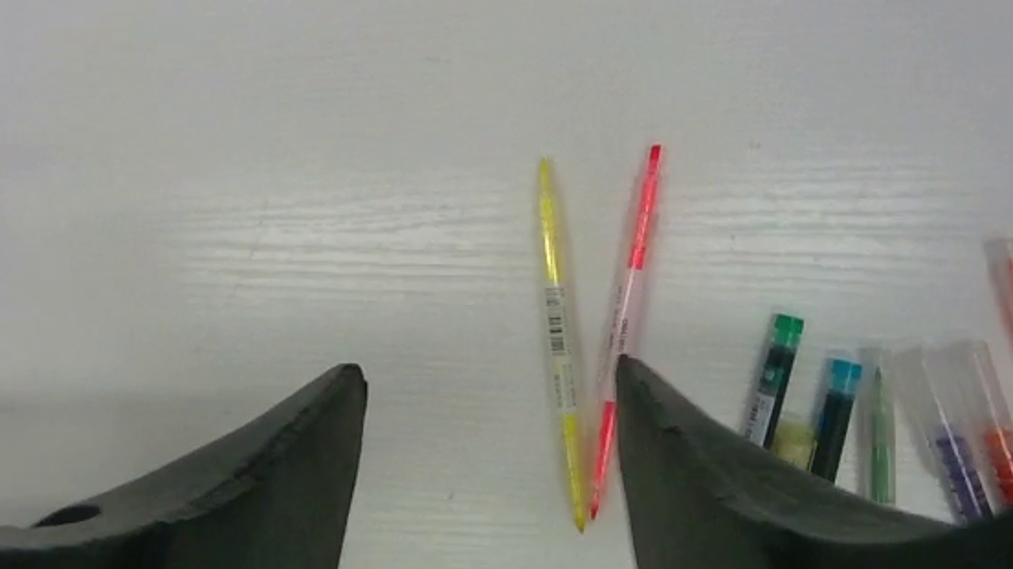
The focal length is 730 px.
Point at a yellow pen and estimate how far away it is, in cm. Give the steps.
Position in the image: (560, 333)
Endpoints: (541, 160), (582, 531)
Span in pixels = sqrt((582 - 541)^2 + (531 - 160)^2) = 373 px
True span ≈ 13.4 cm
Distance = focal length * true span / span in pixels = 730 * 13.4 / 373 = 26.2 cm
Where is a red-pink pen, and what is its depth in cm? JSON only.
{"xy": [626, 316], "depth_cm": 25.8}
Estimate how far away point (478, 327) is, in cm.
26.7
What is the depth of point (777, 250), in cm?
25.2
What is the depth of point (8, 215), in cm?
29.0
